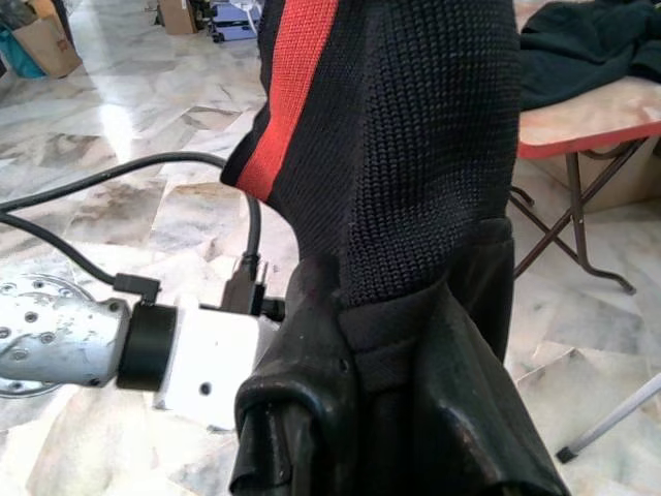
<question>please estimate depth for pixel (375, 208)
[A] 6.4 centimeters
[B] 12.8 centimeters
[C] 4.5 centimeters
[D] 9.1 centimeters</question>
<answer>[A]</answer>
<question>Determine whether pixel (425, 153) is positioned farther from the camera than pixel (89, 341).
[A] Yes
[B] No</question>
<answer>[B]</answer>
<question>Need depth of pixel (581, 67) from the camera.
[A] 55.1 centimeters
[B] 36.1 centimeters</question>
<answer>[A]</answer>
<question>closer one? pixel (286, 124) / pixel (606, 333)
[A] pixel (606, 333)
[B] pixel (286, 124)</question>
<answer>[B]</answer>
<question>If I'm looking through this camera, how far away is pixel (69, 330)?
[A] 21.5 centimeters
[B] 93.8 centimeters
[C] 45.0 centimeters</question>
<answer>[A]</answer>
